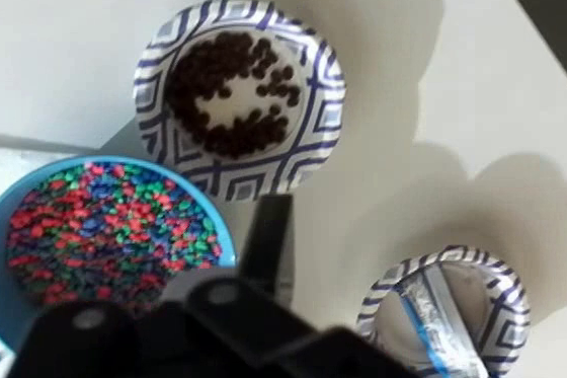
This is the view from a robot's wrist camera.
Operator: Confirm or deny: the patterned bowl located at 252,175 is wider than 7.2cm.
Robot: Yes
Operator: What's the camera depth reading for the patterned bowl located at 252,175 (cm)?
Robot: 55.8
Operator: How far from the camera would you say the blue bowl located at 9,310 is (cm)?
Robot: 52.5
